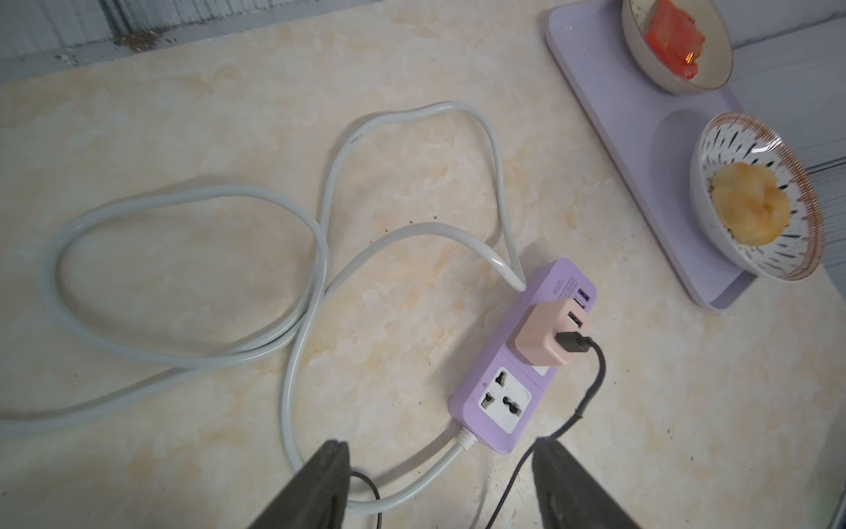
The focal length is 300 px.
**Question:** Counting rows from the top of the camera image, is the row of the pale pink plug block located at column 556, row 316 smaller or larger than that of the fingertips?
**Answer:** smaller

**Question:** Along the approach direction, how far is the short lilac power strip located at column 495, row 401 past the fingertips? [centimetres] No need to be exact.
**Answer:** 9 centimetres

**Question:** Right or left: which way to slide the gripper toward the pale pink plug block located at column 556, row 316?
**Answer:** right

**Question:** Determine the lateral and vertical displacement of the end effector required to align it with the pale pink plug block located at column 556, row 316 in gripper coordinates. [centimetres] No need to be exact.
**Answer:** right: 9 centimetres, down: 3 centimetres

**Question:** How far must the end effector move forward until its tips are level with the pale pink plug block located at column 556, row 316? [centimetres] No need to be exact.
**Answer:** 11 centimetres

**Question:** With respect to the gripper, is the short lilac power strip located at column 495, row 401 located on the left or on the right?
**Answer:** right

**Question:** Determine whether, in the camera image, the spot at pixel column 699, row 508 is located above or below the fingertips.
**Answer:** below

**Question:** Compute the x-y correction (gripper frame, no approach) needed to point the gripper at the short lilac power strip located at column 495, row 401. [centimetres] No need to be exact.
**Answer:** right: 5 centimetres, down: 9 centimetres

